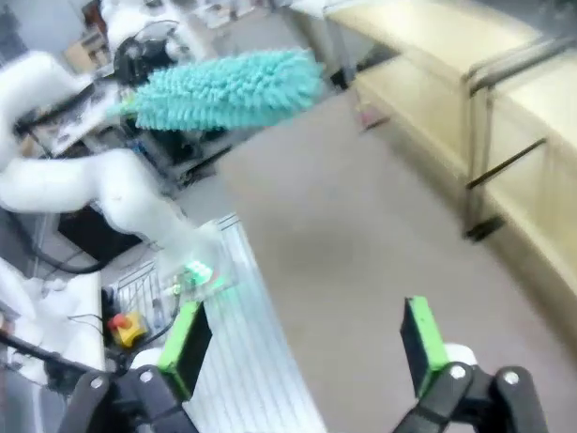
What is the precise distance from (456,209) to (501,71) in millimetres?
357

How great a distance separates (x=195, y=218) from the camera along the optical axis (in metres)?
2.046

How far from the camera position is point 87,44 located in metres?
2.163

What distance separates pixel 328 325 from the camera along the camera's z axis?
1.905 ft

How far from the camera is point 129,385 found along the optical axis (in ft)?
0.287

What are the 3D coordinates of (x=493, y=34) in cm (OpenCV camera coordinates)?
(30.5, -27.4, 38.8)

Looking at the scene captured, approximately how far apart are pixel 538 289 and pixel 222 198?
5.914ft

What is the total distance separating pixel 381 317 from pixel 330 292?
108mm

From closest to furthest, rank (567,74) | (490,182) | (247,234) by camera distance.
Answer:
(567,74) < (490,182) < (247,234)

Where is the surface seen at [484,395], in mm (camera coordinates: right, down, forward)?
(56, 52, 77)

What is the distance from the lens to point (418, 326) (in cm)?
10.8

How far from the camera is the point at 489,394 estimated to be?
0.252 feet

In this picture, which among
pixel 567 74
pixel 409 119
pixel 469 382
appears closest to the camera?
pixel 469 382

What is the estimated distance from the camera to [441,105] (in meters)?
0.588

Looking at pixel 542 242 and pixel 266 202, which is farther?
pixel 266 202

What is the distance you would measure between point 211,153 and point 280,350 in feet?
6.024

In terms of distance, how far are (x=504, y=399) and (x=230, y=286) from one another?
2.784 feet

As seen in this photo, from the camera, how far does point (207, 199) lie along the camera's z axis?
211.2 cm

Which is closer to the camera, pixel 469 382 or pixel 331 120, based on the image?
pixel 469 382

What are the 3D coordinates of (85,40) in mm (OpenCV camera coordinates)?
(-1642, -1425, 2140)

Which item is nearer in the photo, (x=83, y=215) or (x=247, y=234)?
(x=247, y=234)

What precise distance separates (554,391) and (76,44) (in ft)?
10.593

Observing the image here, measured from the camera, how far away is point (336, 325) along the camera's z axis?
57.6cm
